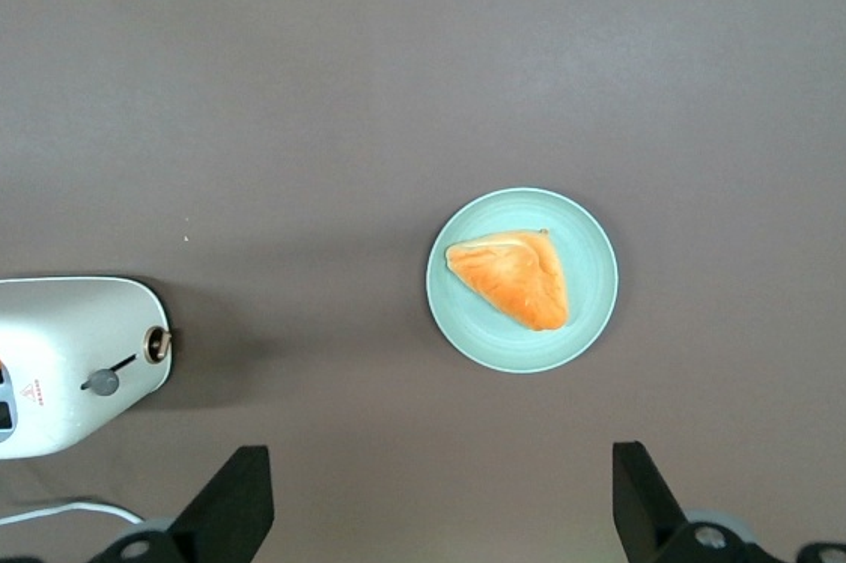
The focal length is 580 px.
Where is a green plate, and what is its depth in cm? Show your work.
Location: (499, 343)
Edges: (426, 280), (617, 280)
Apparent size = 617 - 426 = 191 px
Actual size ~ 20.2 cm
Distance from the camera = focal length * actual size / apparent size = 580 * 20.2 / 191 = 61.3 cm
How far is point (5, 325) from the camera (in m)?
0.490
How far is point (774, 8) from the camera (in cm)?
57.9
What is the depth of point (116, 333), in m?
0.554
